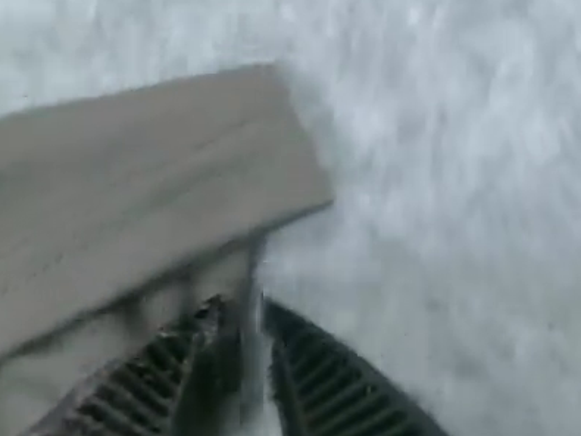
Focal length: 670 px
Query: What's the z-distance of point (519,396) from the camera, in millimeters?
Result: Estimated at 133 millimeters.
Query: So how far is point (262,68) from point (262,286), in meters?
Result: Around 0.041 meters.
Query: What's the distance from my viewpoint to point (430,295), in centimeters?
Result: 13.0 centimeters.
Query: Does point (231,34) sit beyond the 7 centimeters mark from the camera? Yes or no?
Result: yes
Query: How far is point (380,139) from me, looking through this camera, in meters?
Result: It's roughly 0.126 meters from the lens.
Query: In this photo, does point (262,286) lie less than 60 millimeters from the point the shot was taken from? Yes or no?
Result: no
